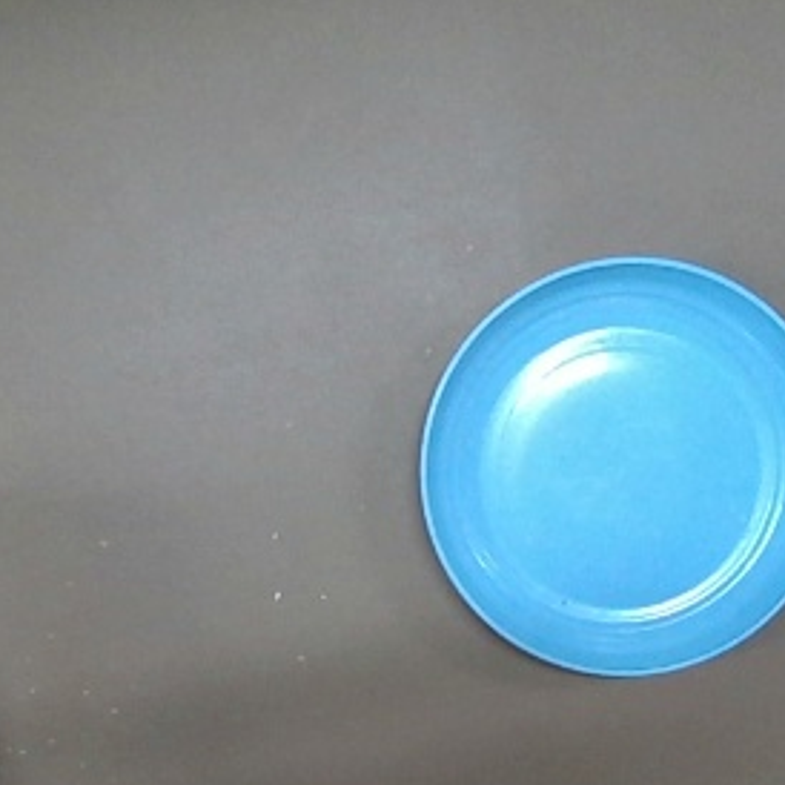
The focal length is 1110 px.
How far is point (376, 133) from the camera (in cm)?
53.7
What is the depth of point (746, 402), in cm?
53.4
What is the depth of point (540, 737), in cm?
56.3
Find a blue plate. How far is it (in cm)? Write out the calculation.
Pixel: (628, 448)
Endpoints: (481, 615), (779, 318)
Apparent size = √((779 − 481)² + (615 − 318)²) = 421 px
Physical size ≈ 19.8 cm
Distance = focal length × physical size ÷ apparent size = 1110 × 19.8 ÷ 421 = 52.2 cm
